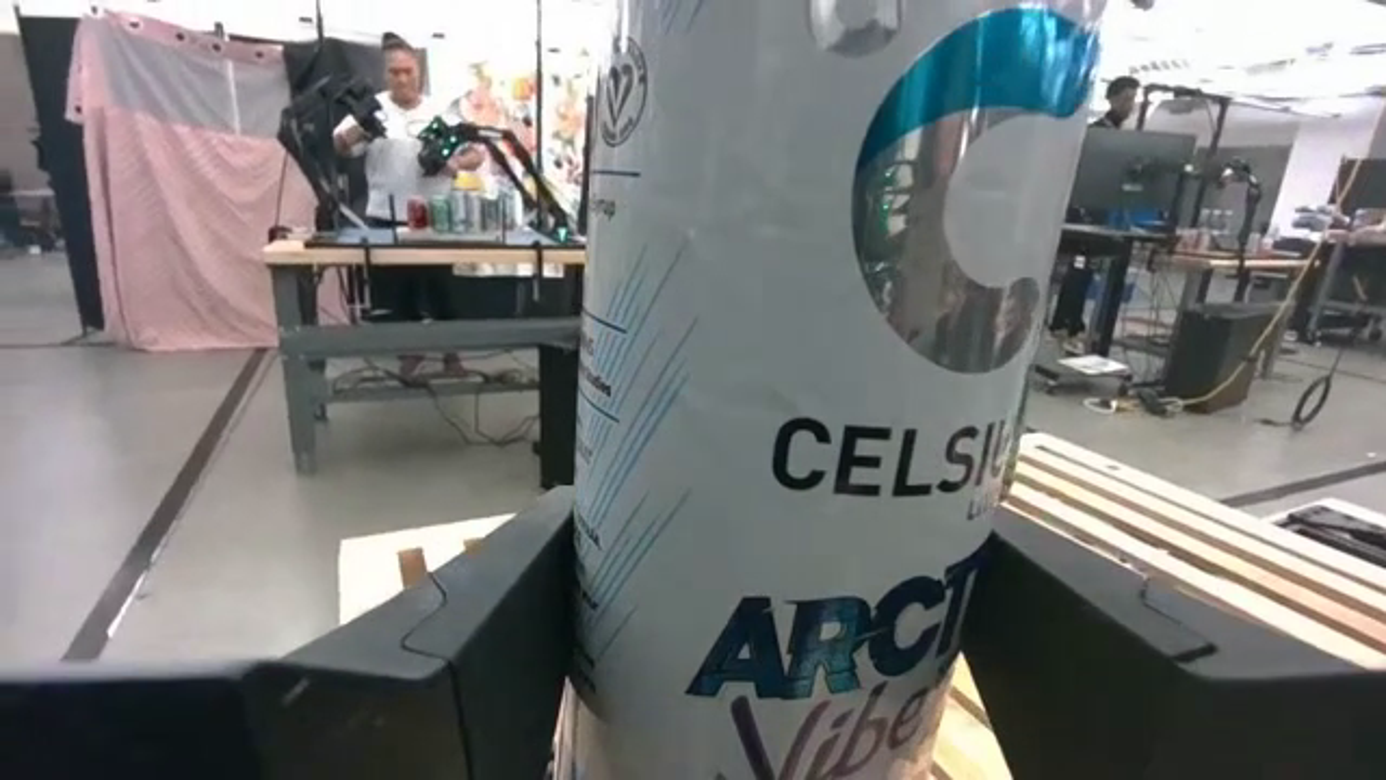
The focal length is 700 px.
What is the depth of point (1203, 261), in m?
4.14
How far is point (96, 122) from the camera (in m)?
3.64
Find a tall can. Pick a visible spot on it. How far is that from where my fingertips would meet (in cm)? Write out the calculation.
Where the fingertips would meet: at (764, 519), depth ~ 11.0 cm
Tall can: at (834, 152), depth ~ 6.0 cm
Ahead = object depth - fingertip depth = 6.0 - 11.0 = -5.0 cm
Right of the fingertips ~ 0.2 cm
Down from the fingertips ~ -4.0 cm
Straight-line distance = sqrt(ahead**2 + right**2 + down**2) = sqrt((-5.0)**2 + 0.2**2 + (-4.0)**2) = 6.4 cm
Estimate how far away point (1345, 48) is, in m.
4.72
